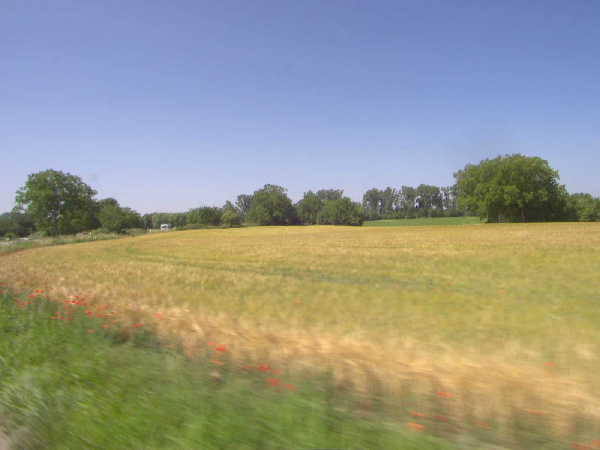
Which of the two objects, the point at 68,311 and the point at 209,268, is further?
the point at 209,268

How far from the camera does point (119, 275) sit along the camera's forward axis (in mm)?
12630

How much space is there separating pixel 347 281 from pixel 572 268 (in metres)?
7.41

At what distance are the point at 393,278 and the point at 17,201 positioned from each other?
73.9 m

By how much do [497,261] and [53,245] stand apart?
42542mm

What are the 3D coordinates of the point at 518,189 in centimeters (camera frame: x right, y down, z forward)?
(4652, -721, 7583)

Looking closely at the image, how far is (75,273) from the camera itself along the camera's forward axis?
12.9 meters

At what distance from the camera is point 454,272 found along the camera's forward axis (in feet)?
36.6

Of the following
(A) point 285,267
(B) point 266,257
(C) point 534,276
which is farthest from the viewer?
(B) point 266,257

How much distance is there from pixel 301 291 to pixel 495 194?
79060 millimetres

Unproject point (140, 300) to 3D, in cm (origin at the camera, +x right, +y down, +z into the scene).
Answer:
(-305, 140, 721)

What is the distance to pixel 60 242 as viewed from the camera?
4469cm

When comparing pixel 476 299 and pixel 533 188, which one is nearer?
pixel 476 299

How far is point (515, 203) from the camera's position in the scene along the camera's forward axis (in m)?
76.2

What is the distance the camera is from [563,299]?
23.7ft

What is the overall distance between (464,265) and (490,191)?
73117mm

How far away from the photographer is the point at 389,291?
28.9ft

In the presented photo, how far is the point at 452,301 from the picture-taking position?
7.20m

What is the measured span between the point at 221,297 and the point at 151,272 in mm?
5741

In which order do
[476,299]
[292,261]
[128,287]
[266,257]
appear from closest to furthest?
[476,299] → [128,287] → [292,261] → [266,257]

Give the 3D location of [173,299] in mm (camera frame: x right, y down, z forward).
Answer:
(-2416, 1370, 7175)

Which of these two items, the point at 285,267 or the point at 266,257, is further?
the point at 266,257

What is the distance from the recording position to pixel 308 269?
12.7 metres
